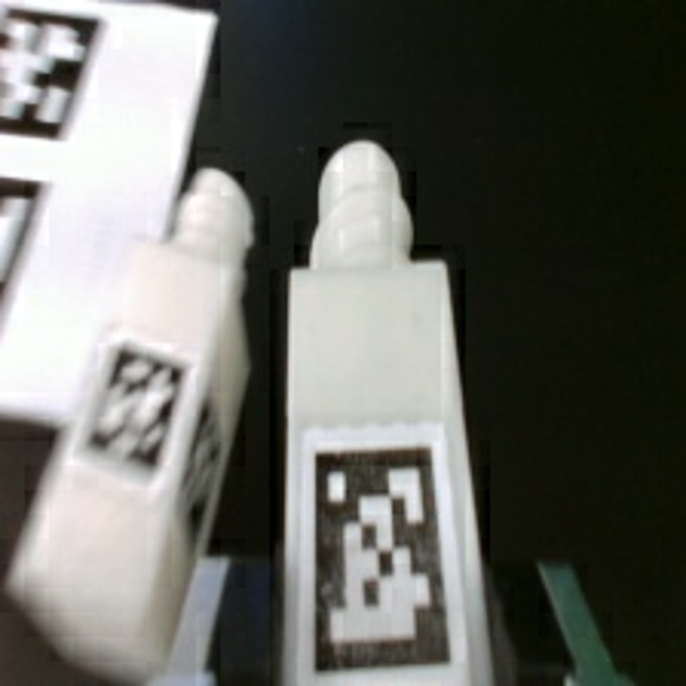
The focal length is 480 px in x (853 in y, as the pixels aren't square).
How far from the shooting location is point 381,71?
0.212 m

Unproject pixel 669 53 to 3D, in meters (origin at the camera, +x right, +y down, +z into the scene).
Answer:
(0.150, -0.075, 0.226)

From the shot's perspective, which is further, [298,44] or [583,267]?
[298,44]

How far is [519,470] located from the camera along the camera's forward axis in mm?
147

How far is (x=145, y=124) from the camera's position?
0.194 metres

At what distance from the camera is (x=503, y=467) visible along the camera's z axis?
0.147 m

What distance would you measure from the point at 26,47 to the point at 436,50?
0.590 feet

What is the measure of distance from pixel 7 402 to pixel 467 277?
0.150m

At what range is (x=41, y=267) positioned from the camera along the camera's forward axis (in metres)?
0.167

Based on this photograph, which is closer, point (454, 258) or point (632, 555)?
point (632, 555)

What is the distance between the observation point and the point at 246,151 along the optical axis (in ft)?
0.626

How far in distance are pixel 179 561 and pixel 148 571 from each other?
0.034ft

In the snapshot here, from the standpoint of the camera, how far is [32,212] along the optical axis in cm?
17.6

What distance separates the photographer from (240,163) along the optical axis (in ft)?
0.618

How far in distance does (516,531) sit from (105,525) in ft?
0.351

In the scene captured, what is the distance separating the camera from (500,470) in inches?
5.77

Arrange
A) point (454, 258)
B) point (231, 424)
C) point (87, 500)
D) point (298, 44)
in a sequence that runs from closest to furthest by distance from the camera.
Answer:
point (87, 500)
point (231, 424)
point (454, 258)
point (298, 44)

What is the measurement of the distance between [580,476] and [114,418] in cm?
12.9

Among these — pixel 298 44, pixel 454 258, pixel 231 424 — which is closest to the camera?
pixel 231 424

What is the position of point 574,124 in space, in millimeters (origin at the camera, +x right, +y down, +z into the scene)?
(95, -51, 205)

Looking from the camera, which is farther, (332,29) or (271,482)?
(332,29)

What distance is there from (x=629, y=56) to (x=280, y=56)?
0.525 ft

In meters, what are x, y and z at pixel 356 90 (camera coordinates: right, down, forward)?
(0.004, -0.060, 0.207)
